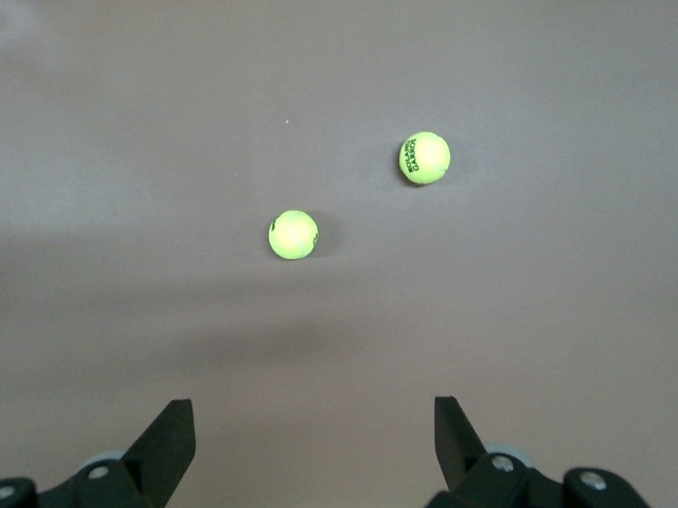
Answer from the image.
<question>How much reach is still needed along the approach axis to get level with the tennis ball seen at (292, 232)?
1) 20.3 centimeters
2) 10.5 centimeters
3) 5.4 centimeters
4) 39.1 centimeters</question>
<answer>4) 39.1 centimeters</answer>
<question>If the gripper were to line up with the tennis ball seen at (292, 232), would it shift left or right?
1) left
2) right</question>
<answer>1) left</answer>
